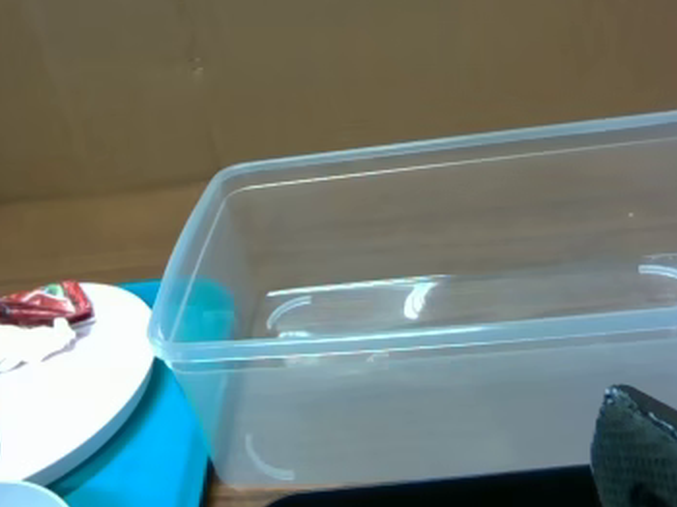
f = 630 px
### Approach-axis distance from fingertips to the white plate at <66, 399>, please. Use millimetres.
213mm

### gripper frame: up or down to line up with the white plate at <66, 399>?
down

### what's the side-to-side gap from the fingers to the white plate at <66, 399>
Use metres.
left: 0.135m

